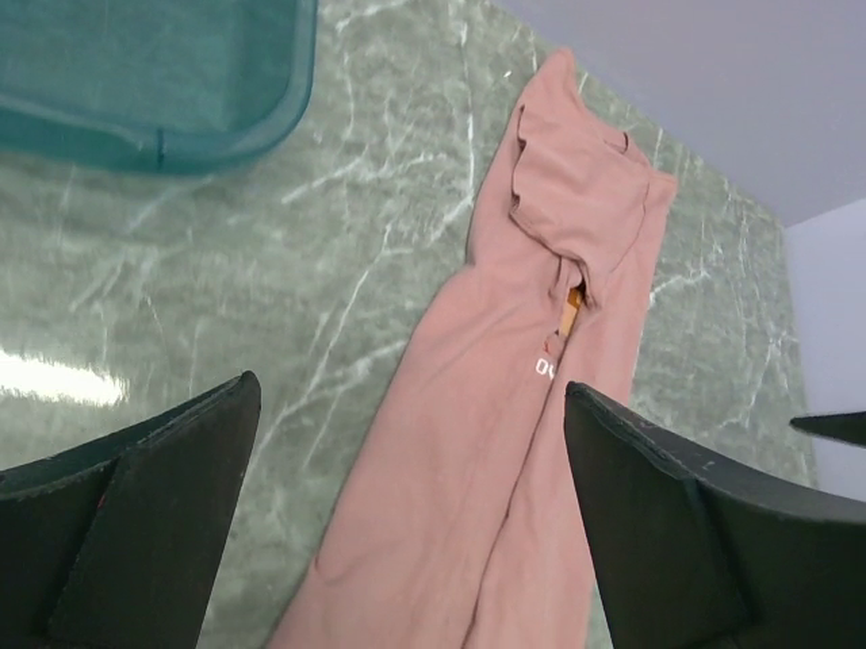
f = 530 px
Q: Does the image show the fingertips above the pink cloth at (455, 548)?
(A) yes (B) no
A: (A)
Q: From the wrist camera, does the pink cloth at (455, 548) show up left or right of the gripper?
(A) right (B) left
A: (A)
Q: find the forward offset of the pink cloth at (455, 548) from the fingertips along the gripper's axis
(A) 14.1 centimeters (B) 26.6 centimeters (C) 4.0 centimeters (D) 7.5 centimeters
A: (C)
